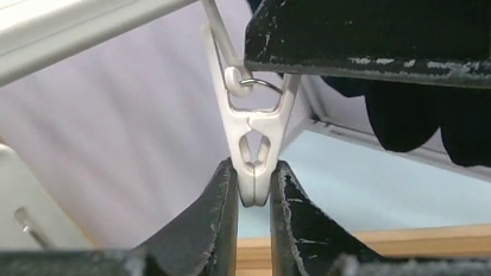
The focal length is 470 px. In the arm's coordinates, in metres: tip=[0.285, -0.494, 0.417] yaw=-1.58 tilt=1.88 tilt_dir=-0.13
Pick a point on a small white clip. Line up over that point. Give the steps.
Small white clip: at (239, 121)
Spot straight below the gripper: (255, 171)
Offset right in the image: about 0.005 m (measured in the arm's xy plane; from this camera angle, the point appears left of the landing spot)
Offset up in the image: about -0.008 m (measured in the arm's xy plane; from this camera angle, the point appears above the landing spot)
Image right, in the arm's axes = (cos(yaw), sin(yaw)) = (cos(-1.58), sin(-1.58)) = (-0.009, -1.000)
Image up, in the arm's axes = (-sin(yaw), cos(yaw)) = (1.000, -0.009)
Move = offset right * image right + offset up * image up = 0.005 * (-0.009, -1.000) + (-0.008) * (1.000, -0.009) = (-0.008, -0.005) m
Target = tip + move = (0.285, -0.494) + (-0.008, -0.005) = (0.277, -0.499) m
Distance to move = sqrt((-0.008)^2 + (-0.005)^2) = 0.009 m
Lined up before moving (within 0.02 m)? 0.009 < 0.02, so yes
